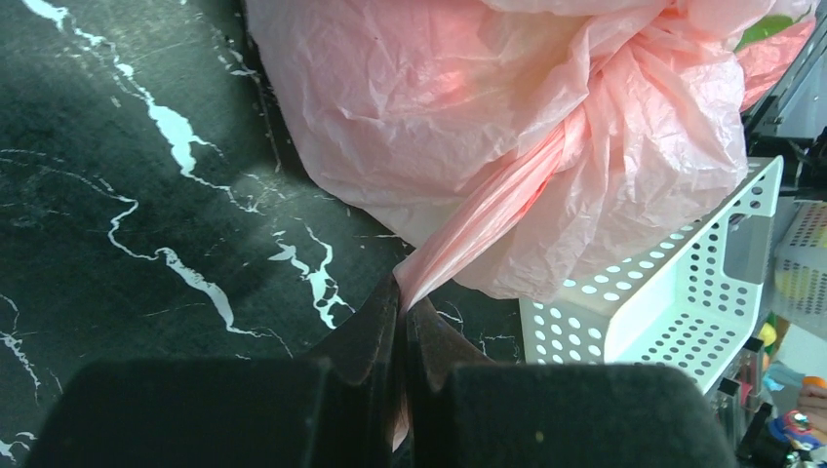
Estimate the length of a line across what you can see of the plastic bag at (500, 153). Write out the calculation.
Physical size ≈ 15.9 cm
Opposite edges: (298, 153), (744, 153)
Apparent size = 744 - 298 = 446 px
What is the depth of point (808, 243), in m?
0.746
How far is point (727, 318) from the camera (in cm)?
47.6
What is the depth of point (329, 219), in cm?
21.5
